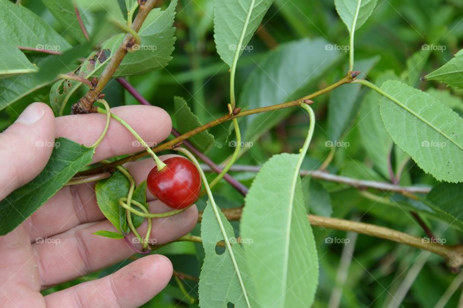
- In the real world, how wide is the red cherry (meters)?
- 0.020 meters
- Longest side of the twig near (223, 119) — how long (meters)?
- 0.110 meters
